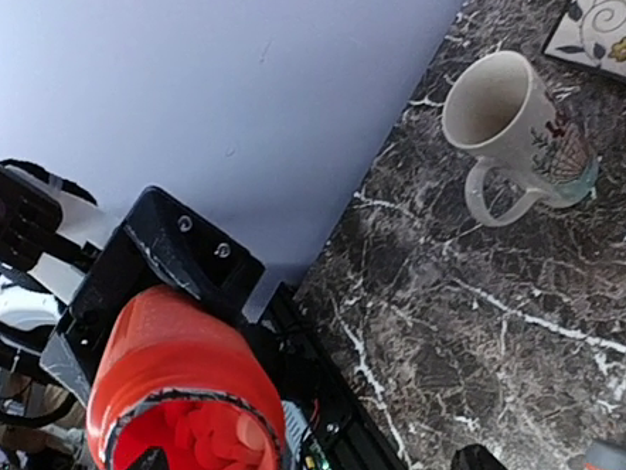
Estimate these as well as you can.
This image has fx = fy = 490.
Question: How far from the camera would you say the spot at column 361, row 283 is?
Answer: around 631 millimetres

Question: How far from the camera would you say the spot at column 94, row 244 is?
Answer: around 220 millimetres

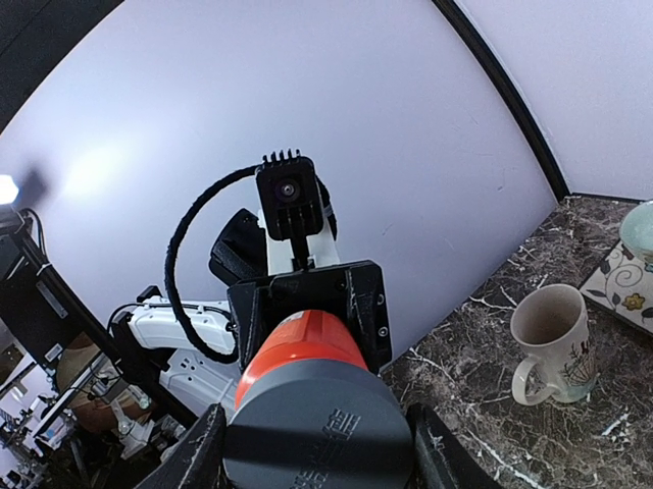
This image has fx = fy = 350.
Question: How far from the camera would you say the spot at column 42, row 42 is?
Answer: around 2005 millimetres

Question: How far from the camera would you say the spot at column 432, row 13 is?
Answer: around 611 millimetres

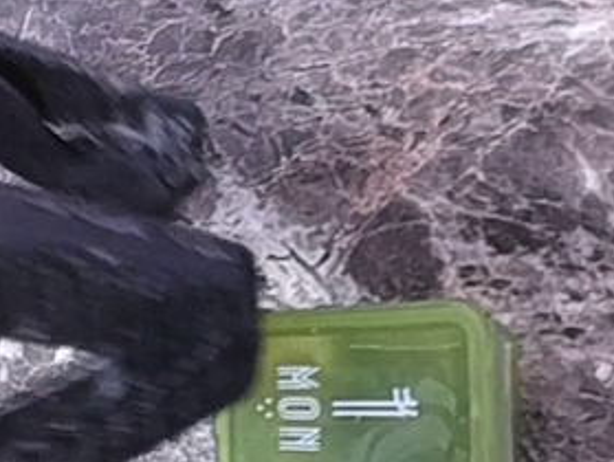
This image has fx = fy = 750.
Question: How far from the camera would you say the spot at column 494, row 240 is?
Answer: around 113 millimetres

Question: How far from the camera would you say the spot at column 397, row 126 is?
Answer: around 125 millimetres

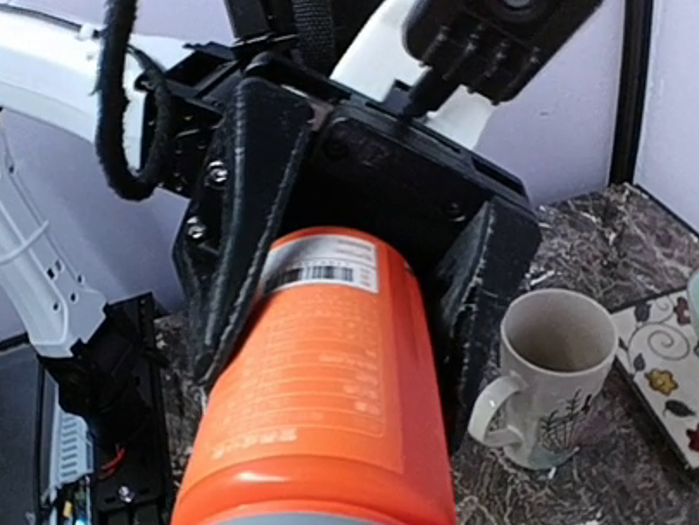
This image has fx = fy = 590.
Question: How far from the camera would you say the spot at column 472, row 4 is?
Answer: around 129 millimetres

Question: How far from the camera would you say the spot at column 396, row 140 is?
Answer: around 162 millimetres

